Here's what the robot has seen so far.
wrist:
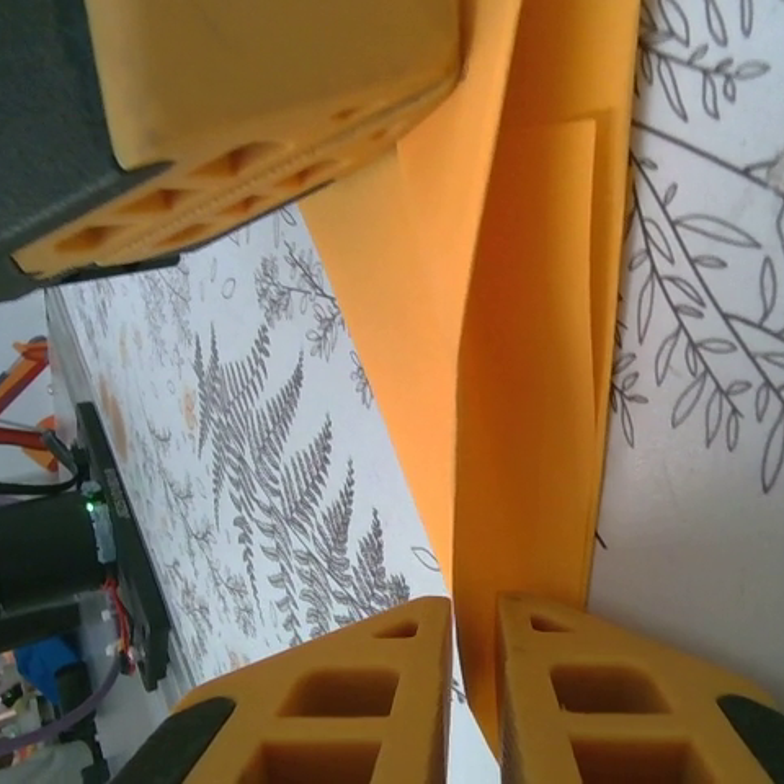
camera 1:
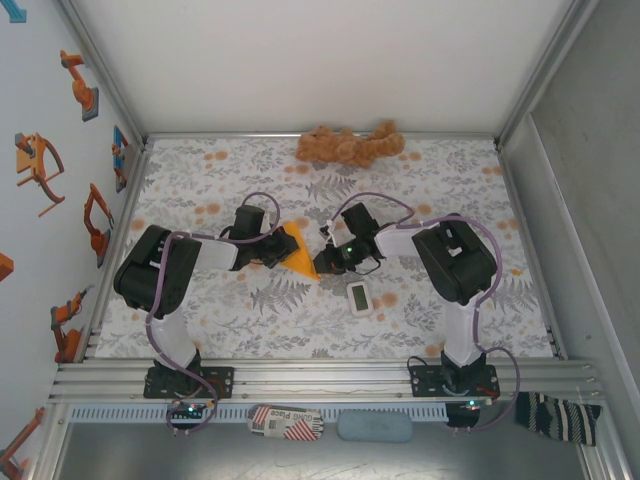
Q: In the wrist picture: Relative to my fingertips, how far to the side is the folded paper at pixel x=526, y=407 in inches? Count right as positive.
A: 0.3
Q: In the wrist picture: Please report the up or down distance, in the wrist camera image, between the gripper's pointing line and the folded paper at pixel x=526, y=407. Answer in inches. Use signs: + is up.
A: 1.2
